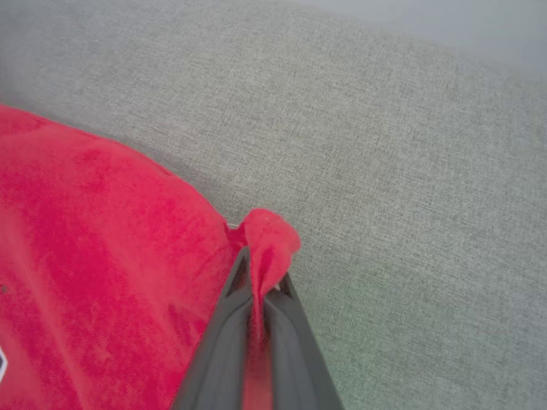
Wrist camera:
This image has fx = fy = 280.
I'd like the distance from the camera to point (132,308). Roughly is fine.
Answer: 5 in
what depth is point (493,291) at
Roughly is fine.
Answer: 6 in
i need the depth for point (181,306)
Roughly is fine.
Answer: 5 in
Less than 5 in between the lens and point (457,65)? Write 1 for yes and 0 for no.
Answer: 0
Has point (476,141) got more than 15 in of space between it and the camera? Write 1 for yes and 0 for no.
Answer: 0
